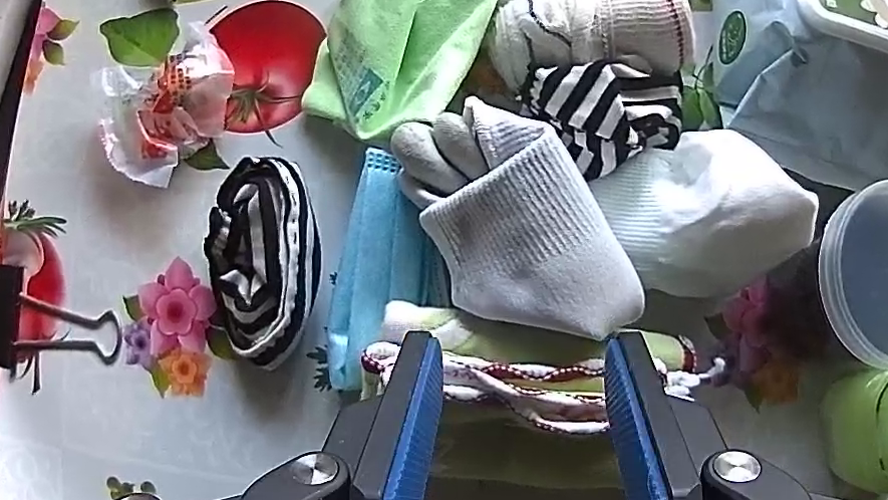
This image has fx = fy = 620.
Reading across the image the way English is read, which one comes later, the white sock at (x=723, y=214) or the crumpled wrapper? The white sock
If fog creeps into the image from the bottom edge, which of the white sock at (x=723, y=214) or the rolled cream sock at (x=613, y=13) is swallowed first? The white sock
After a horizontal flip of the image, would the crumpled wrapper sit on the right side of the rolled cream sock at (x=613, y=13)? Yes
Scrolling through this picture from its lower end, which of the binder clip or the rolled cream sock at (x=613, y=13) do you come across first? The binder clip
If this shot were printed on clear film and looked at from the back, would the rolled cream sock at (x=613, y=13) appear on the left or right of the blue face mask? Left
Should the camera pan left to bring the separate striped roll to the centre of the shot? Yes
